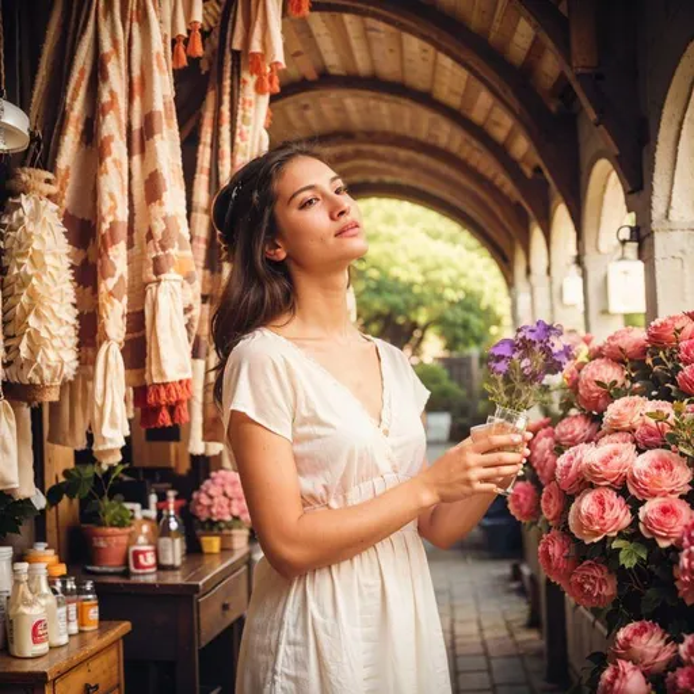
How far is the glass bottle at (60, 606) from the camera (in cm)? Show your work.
Edge pixels: (55, 576), (65, 643)
True size ~ 18.8 cm
Apparent size = sqrt((65 - 55)**2 + (643 - 576)**2) = 68 px
Focal length ~ 980 px
Depth = focal length * true size / apparent size = 980 * 18.8 / 68 = 270.9 cm
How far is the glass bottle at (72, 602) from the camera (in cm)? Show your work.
Edge pixels: (69, 575), (74, 634)
True size ~ 17.2 cm
Apparent size = sqrt((74 - 69)**2 + (634 - 575)**2) = 59 px
Depth = focal length * true size / apparent size = 980 * 17.2 / 59 = 285.7 cm
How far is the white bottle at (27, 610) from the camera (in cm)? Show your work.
Edge pixels: (22, 562), (29, 658)
True size ~ 25.2 cm
Apparent size = sqrt((29 - 22)**2 + (658 - 562)**2) = 96 px
Depth = focal length * true size / apparent size = 980 * 25.2 / 96 = 257.2 cm
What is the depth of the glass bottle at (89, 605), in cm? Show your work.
Edge pixels: (87, 579), (89, 630)
True size ~ 15.2 cm
Apparent size = sqrt((89 - 87)**2 + (630 - 579)**2) = 51 px
Depth = focal length * true size / apparent size = 980 * 15.2 / 51 = 292.1 cm
